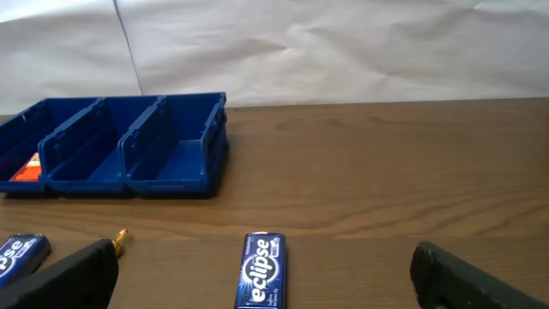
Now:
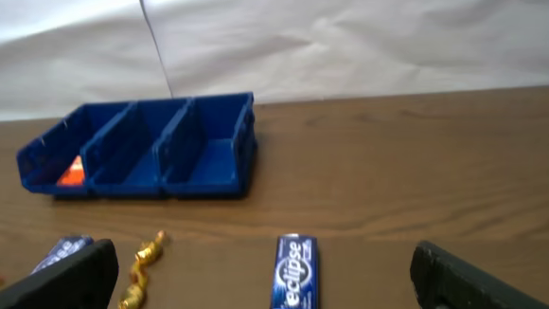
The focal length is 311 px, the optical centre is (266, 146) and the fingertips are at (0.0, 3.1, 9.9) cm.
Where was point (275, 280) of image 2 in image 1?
[242, 277]
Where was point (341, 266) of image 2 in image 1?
[309, 264]
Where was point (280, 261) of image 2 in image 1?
[247, 258]
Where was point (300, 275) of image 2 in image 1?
[267, 272]
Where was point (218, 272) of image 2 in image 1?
[182, 271]
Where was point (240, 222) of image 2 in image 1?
[208, 221]
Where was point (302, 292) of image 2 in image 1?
[268, 289]
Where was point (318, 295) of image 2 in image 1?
[285, 292]
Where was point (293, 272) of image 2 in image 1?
[260, 269]
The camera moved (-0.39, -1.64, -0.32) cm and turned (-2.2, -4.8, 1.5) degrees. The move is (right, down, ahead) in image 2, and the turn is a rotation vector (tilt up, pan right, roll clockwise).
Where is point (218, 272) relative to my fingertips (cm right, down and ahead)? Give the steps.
In image 1: (182, 271)
Lens distortion: small
Corrected for the turn = (182, 271) rotated by (2.2, 4.8, -1.5) degrees = (213, 257)
Parallax in y = 257 − 272 = -15 px
Pixels from centre = 257 − 146 = 111 px
Depth = (focal length × move down − pixels from centre × move ahead) ÷ parallax = (311 × (-1.64) − 111 × (-0.32)) ÷ (-15) = (-510.04 − (-35.52)) ÷ (-15) = -474.52 ÷ (-15) = 31.6 cm
Right of the camera ≈ -5.0 cm
Down from the camera ≈ 12.9 cm
Offset = (right, down, depth) − fingertips = (-5.0, 12.9, 31.6) − (0.0, 3.1, 9.9) = (-5.0, 9.8, 21.7) cm
Between the fingers? no
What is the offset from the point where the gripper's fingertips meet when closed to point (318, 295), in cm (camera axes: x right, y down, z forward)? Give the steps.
In image 1: (285, 292)
Lens distortion: small
Corrected for the turn = (285, 292) rotated by (2.2, 4.8, -1.5) degrees = (314, 278)
Parallax in y = 278 − 295 = -17 px
Pixels from centre = 278 − 146 = 132 px
Depth = (focal length × move down − pixels from centre × move ahead) ÷ parallax = (311 × (-1.64) − 132 × (-0.32)) ÷ (-17) = (-510.04 − (-42.24)) ÷ (-17) = -467.8 ÷ (-17) = 27.5 cm
Right of the camera = (x − centre x) × depth ÷ focal length = (318 − 266) × 27.5 ÷ 311 = 4.6 cm
Down from the camera = (y − centre y) × depth ÷ focal length = (295 − 146) × 27.5 ÷ 311 = 13.2 cm
Offset = (right, down, depth) − fingertips = (4.6, 13.2, 27.5) − (0.0, 3.1, 9.9) = (4.6, 10.1, 17.6) cm
Between the fingers? no
